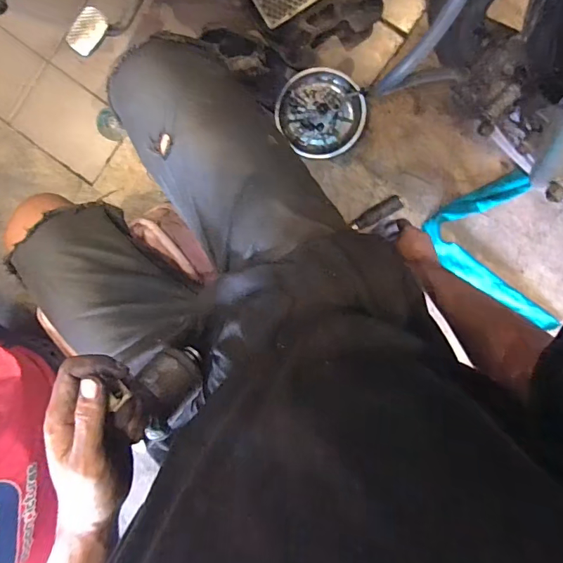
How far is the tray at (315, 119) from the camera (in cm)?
74.8
